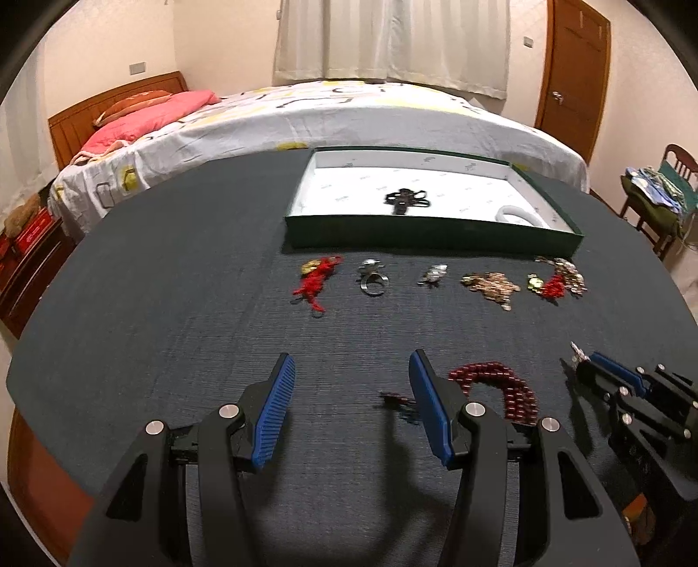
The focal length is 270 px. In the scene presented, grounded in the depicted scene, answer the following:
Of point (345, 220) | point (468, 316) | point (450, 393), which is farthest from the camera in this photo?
point (345, 220)

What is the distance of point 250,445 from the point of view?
0.064m

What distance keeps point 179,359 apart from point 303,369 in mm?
97

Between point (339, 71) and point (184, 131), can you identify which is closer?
point (184, 131)

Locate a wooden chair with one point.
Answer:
(672,174)

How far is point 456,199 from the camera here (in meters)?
0.313

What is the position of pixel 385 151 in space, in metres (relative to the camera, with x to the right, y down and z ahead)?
(0.050, -0.210, 0.361)

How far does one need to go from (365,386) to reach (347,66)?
1.954 m

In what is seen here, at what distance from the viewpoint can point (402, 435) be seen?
0.438ft

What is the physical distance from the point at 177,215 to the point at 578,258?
54.3 centimetres

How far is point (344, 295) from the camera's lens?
20.6 centimetres

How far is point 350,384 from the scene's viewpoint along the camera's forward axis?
0.156m

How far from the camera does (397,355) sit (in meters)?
0.170

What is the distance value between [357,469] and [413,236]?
7.44 inches

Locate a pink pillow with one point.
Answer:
(144, 116)

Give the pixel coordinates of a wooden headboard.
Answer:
(67, 134)

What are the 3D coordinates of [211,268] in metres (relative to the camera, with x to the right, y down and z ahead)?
(-0.134, -0.022, 0.229)

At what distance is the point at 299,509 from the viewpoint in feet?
0.338

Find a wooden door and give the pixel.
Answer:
[575, 65]

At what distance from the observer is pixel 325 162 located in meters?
0.372

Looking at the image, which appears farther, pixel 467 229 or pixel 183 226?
pixel 183 226

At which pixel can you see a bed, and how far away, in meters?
(349, 117), 0.510 meters
